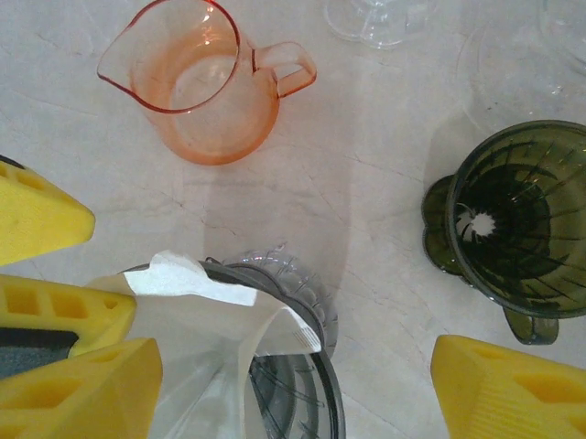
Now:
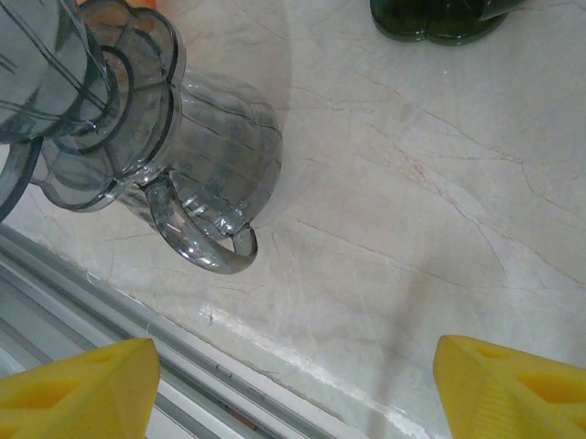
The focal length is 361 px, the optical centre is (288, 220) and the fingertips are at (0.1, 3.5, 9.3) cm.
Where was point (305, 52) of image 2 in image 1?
[360, 241]
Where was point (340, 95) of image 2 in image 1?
[383, 291]
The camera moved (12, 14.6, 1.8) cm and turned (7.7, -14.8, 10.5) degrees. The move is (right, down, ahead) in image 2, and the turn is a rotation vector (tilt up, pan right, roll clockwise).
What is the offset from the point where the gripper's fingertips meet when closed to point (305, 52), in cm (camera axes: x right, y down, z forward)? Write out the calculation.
In image 1: (360, 241)
Lens distortion: small
Without the rotation = (360, 241) rotated by (-7.7, 14.8, -10.5) degrees = (474, 270)
Parallax in y = 270 − 52 = 218 px
Pixels from centre = 270 − 220 = 50 px
Depth = (focal length × move down − pixels from centre × move ahead) / parallax = (361 × 14.6 − 50 × 1.8) / 218 = (5270.6 − 90) / 218 = 5180.6 / 218 = 23.8 cm
Right of the camera = (x − centre x) × depth / focal length = (305 − 288) × 23.8 / 361 = 1.1 cm
Down from the camera = (y − centre y) × depth / focal length = (52 − 220) × 23.8 / 361 = -11.1 cm
From the fingertips = (right, down, depth) − fingertips = (1.1, -11.1, 23.8) − (0.1, 3.5, 9.3) = (1.0, -14.6, 14.5) cm
Would closing now pinch that exact spot? no
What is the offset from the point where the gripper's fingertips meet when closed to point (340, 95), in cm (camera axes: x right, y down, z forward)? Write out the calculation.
In image 1: (383, 291)
Lens distortion: small
Without the rotation = (383, 291) rotated by (-7.7, 14.8, -10.5) degrees = (517, 324)
Parallax in y = 324 − 95 = 229 px
Pixels from centre = 324 − 220 = 104 px
Depth = (focal length × move down − pixels from centre × move ahead) / parallax = (361 × 14.6 − 104 × 1.8) / 229 = (5270.6 − 187.2) / 229 = 5083.4 / 229 = 22.2 cm
Right of the camera = (x − centre x) × depth / focal length = (340 − 288) × 22.2 / 361 = 3.2 cm
Down from the camera = (y − centre y) × depth / focal length = (95 − 220) × 22.2 / 361 = -7.7 cm
From the fingertips = (right, down, depth) − fingertips = (3.2, -7.7, 22.2) − (0.1, 3.5, 9.3) = (3.1, -11.2, 12.9) cm
Would closing now pinch that exact spot? no
